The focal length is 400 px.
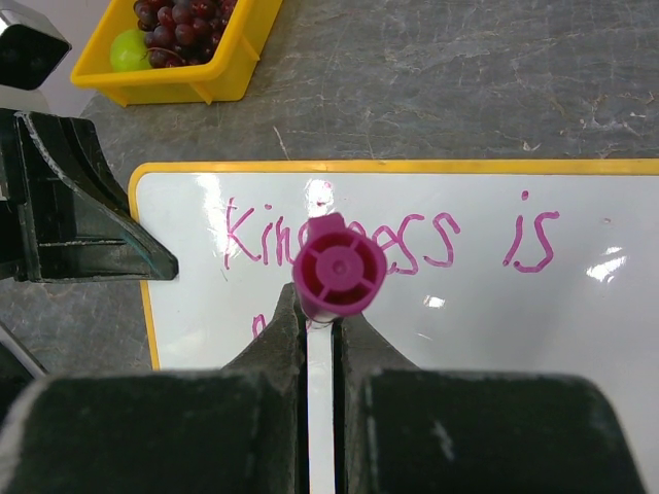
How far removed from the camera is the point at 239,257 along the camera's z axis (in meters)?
0.222

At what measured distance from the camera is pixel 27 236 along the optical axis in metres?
0.235

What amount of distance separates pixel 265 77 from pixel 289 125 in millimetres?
84

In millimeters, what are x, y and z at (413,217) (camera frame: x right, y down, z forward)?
(37, -13, 176)

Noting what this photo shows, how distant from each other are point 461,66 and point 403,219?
0.249 metres

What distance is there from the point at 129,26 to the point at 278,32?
0.734 ft

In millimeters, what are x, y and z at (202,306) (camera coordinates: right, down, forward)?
(-76, 35, 243)

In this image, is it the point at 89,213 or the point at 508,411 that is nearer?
the point at 508,411

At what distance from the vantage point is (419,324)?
18.5 cm

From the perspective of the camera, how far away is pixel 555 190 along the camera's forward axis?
151mm

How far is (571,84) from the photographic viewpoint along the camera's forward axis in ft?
1.023

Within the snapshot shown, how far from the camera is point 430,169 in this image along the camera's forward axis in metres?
0.170

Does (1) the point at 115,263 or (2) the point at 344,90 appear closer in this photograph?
(1) the point at 115,263

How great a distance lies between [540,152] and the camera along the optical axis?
11.87 inches

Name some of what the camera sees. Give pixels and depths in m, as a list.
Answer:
- magenta marker (339,270): 0.069 m

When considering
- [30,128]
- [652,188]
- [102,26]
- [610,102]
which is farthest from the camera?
[102,26]

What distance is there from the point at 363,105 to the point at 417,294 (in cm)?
25.4

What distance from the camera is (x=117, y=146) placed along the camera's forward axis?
1.676ft
